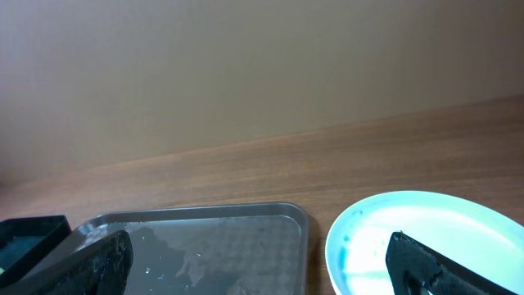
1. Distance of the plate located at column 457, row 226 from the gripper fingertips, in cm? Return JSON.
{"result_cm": 28.8}
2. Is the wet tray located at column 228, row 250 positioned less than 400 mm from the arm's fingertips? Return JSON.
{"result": true}
